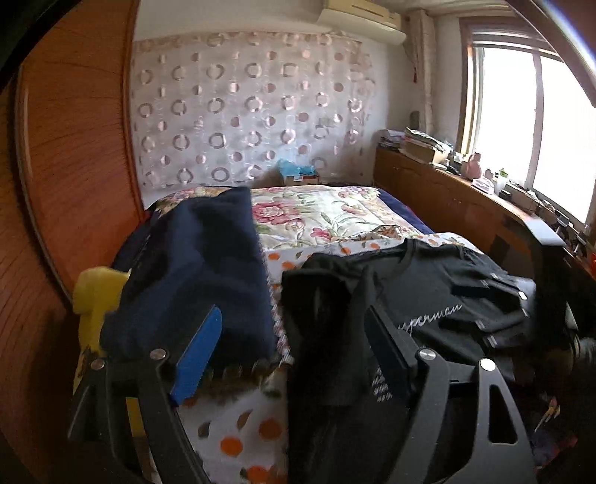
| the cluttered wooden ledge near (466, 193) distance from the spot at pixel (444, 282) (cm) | 132 |
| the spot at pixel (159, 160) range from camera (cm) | 159 |
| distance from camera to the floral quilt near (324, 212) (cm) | 114 |
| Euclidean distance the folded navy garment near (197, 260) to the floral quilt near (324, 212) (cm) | 97 |
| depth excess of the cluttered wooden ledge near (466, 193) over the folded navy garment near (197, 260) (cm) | 95 |
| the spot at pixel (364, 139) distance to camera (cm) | 193 |
